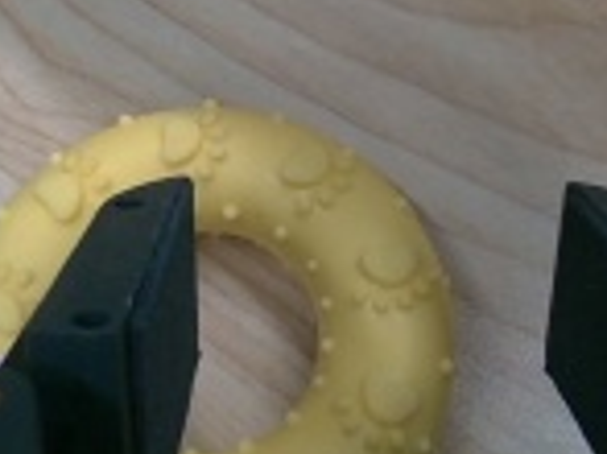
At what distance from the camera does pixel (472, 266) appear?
Roughly 14.2 centimeters
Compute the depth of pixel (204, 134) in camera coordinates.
Roughly 12.8 centimeters
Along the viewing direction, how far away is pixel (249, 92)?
Roughly 15.2 centimeters
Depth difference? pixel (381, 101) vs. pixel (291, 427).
Roughly 3.3 centimeters
